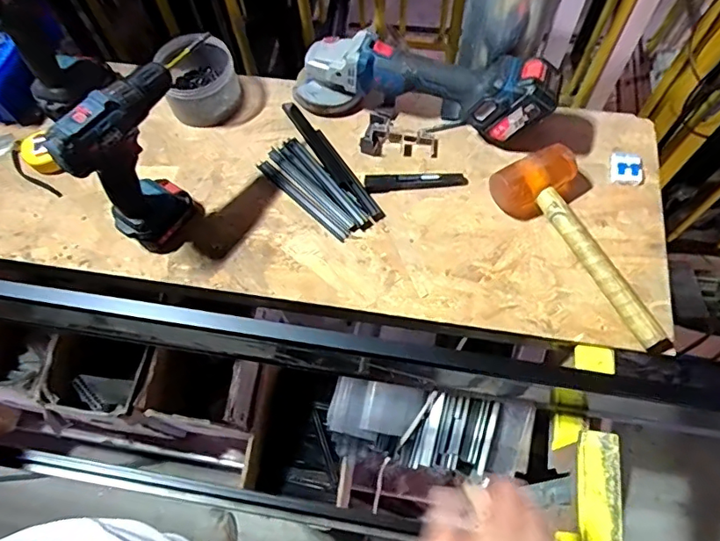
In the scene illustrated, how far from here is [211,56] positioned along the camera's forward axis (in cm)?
82.7

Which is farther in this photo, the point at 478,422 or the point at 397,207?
the point at 478,422

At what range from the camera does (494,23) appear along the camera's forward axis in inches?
28.09

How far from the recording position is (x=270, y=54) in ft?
6.70

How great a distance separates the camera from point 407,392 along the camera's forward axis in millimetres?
1018

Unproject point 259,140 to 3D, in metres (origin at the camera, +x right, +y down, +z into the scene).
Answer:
(-0.155, -0.201, 0.801)

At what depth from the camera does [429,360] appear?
0.63 metres

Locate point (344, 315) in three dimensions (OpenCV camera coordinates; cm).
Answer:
(-2.0, 5.9, 67.7)

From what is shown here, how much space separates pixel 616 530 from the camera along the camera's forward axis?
0.56m

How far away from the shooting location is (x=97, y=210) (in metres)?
0.77

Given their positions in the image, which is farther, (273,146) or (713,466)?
(713,466)

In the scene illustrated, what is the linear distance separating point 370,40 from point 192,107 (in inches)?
11.36

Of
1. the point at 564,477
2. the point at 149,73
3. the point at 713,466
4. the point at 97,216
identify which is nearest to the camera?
the point at 149,73

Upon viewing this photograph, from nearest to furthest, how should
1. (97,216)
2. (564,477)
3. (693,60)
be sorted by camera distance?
(564,477) < (97,216) < (693,60)

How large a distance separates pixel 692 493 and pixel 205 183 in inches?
58.67

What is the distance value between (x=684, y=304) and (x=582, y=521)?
3.373ft

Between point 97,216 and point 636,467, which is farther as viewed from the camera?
point 636,467

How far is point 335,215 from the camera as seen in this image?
728mm

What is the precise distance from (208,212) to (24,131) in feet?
1.17

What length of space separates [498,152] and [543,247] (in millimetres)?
166

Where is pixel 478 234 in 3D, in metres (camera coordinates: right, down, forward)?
(0.163, -0.049, 0.711)

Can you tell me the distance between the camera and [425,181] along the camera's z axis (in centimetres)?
74.1

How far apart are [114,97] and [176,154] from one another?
0.24 meters
